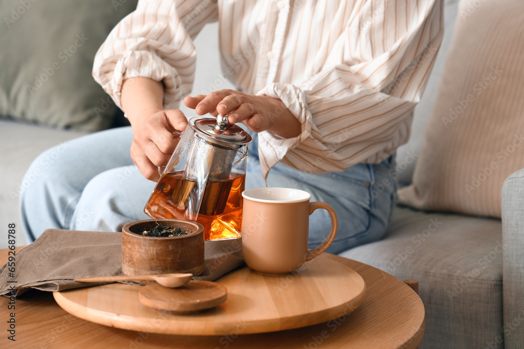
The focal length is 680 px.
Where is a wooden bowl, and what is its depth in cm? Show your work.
Location: (162, 248)
Edges: (122, 249), (203, 247)
Apparent span = √((203 − 122)² + (249 − 247)²) = 81 px
Real span ≈ 9.4 cm
Distance = focal length × real span ÷ apparent span = 680 × 9.4 ÷ 81 = 78.9 cm
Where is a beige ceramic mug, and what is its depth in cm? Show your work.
Location: (280, 229)
Edges: (261, 272), (297, 189)
Apparent span = √((297 − 261)² + (272 − 189)²) = 90 px
Real span ≈ 11.4 cm
Distance = focal length × real span ÷ apparent span = 680 × 11.4 ÷ 90 = 86.1 cm
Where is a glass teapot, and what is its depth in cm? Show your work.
Location: (205, 178)
Edges: (204, 237), (221, 116)
Apparent span = √((221 − 204)² + (237 − 116)²) = 122 px
Real span ≈ 16.1 cm
Distance = focal length × real span ÷ apparent span = 680 × 16.1 ÷ 122 = 89.7 cm
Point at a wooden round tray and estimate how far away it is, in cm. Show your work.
Location: (240, 307)
Edges: (62, 307), (363, 292)
Apparent span = √((363 − 62)² + (307 − 292)²) = 301 px
Real span ≈ 34.3 cm
Distance = focal length × real span ÷ apparent span = 680 × 34.3 ÷ 301 = 77.5 cm
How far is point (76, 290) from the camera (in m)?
0.795
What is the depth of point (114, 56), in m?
1.295
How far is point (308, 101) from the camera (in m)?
1.101
